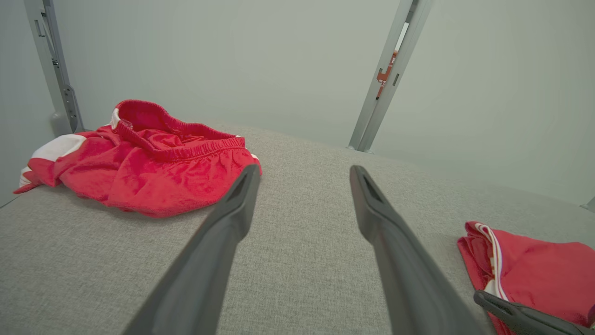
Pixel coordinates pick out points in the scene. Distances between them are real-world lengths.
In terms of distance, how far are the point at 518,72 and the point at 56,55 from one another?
1376 millimetres

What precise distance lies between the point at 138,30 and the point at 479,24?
3.077 ft

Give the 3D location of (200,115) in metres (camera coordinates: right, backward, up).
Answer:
(-0.321, -0.752, 0.148)

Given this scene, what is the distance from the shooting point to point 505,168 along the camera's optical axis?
0.768 meters

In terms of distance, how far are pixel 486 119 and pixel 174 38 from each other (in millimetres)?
977

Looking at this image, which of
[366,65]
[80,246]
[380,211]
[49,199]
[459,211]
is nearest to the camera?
[380,211]

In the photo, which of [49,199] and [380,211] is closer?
[380,211]

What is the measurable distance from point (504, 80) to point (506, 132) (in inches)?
7.02

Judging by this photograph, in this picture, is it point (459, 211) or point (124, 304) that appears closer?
point (124, 304)

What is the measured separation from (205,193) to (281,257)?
0.103 metres

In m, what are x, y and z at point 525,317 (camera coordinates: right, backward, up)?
(0.180, -0.165, -0.124)

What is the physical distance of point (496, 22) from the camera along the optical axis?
0.562 m

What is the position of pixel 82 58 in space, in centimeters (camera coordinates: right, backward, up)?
(-68.1, -68.5, 32.3)

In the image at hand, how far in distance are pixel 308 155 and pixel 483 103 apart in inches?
24.87

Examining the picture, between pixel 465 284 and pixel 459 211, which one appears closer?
pixel 465 284

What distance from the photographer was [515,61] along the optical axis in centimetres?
60.2

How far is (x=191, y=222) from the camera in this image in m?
0.227

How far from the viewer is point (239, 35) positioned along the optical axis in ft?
2.063

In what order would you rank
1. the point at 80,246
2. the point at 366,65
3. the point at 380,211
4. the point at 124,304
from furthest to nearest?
1. the point at 366,65
2. the point at 80,246
3. the point at 124,304
4. the point at 380,211

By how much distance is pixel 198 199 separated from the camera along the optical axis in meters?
0.229

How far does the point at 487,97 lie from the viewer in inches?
25.90

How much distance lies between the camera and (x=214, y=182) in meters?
0.248

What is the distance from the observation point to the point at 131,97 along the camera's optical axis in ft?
2.421
